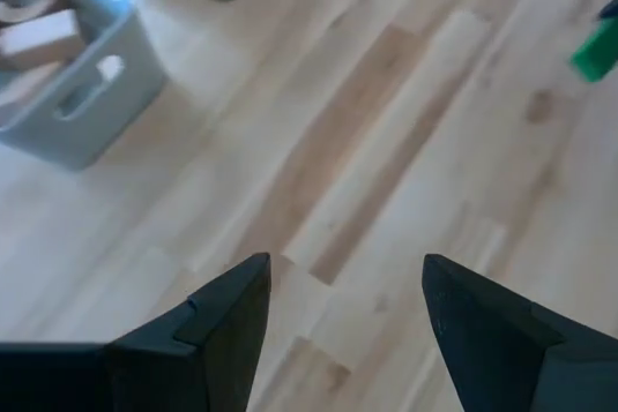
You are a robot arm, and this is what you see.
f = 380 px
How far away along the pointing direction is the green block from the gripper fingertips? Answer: 7.1 inches.
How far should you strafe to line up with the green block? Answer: 7.4 inches right.
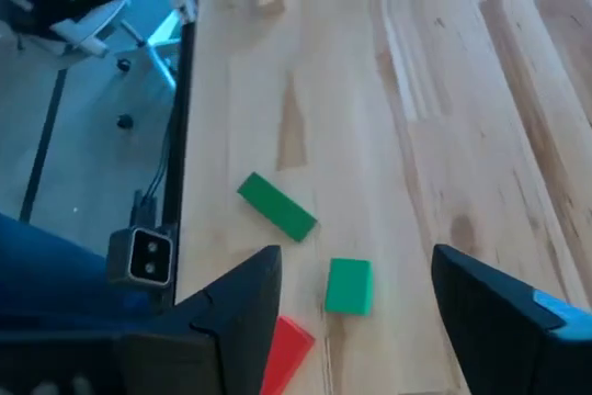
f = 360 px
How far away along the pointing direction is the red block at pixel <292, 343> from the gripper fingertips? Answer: 4.2 inches.
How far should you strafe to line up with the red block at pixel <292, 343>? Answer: 1.4 inches left.
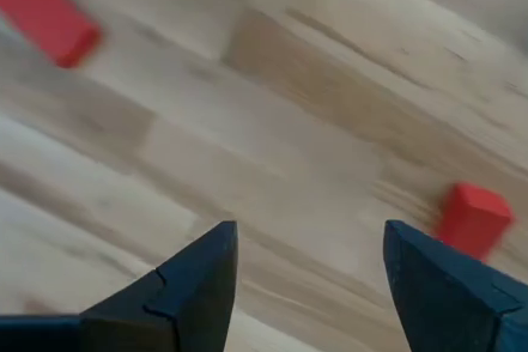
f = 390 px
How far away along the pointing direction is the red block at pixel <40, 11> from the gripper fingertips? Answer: 5.6 inches.
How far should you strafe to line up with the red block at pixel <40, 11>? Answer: 5.8 inches left.
